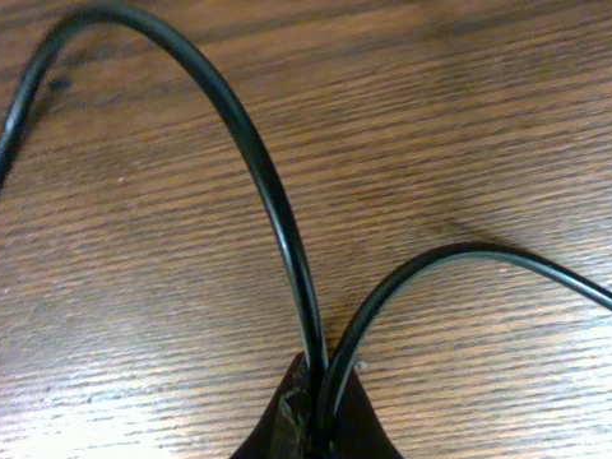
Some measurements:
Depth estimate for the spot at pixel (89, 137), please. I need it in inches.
4.1
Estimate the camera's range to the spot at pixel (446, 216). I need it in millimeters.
94
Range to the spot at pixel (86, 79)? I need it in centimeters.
10.3
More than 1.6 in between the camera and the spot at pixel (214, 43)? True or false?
true
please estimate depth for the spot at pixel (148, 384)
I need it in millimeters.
109
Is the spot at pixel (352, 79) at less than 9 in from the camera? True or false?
true
